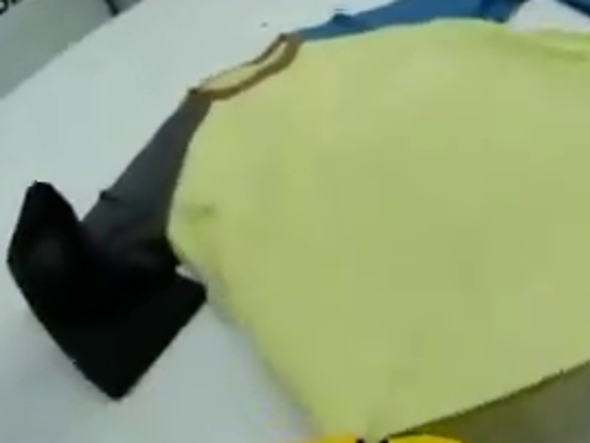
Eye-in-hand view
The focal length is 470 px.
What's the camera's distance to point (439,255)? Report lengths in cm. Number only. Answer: 21.3
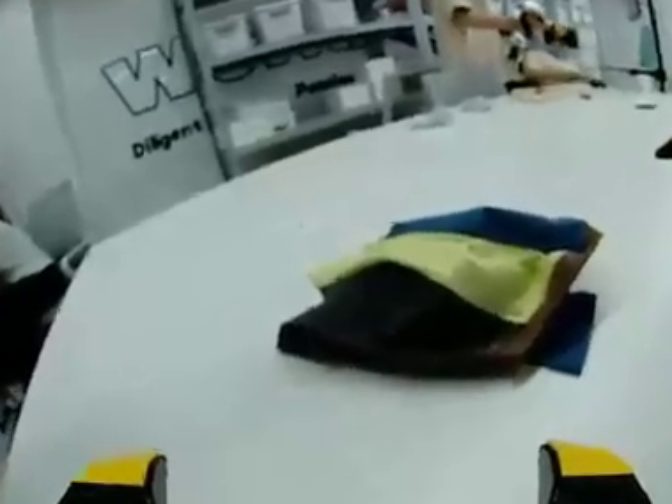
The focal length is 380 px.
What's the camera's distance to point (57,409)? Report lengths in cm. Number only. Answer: 32.4
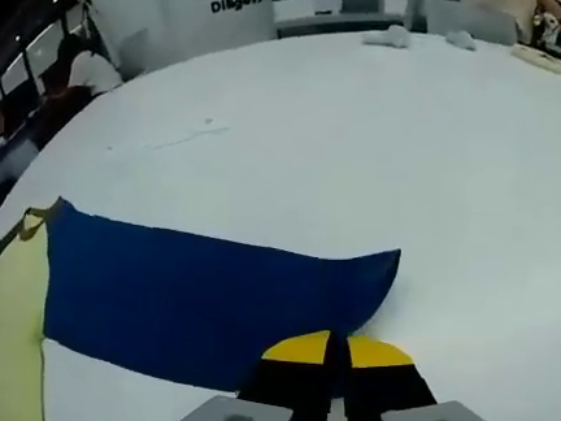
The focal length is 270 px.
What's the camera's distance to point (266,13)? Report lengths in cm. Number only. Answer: 194.1
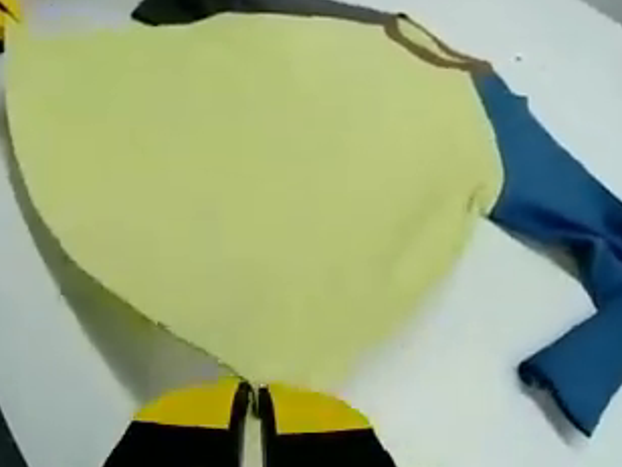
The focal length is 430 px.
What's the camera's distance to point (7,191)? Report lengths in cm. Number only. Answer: 24.0
